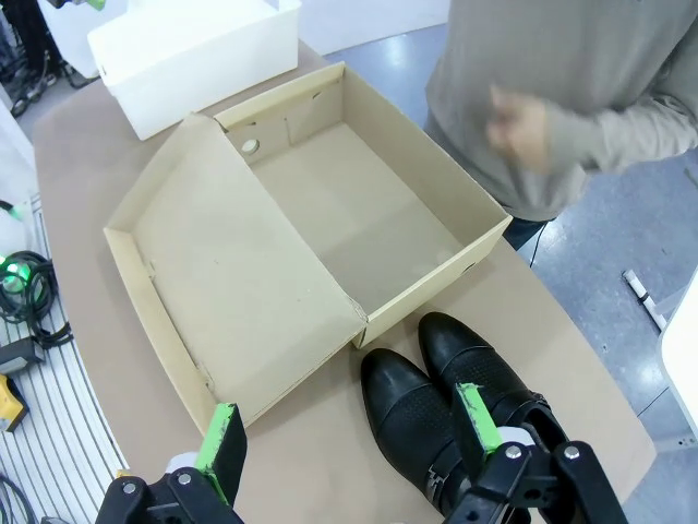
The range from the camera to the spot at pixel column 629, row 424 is 44 cm.
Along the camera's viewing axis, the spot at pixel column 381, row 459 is 42 cm out.
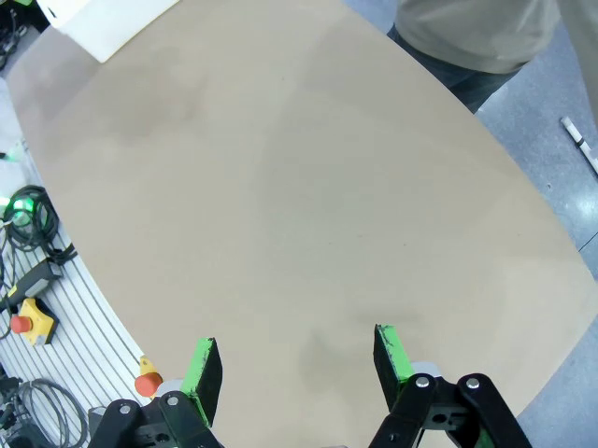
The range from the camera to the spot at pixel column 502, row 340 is 40 cm.
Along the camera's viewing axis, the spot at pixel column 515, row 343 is 40 cm out.
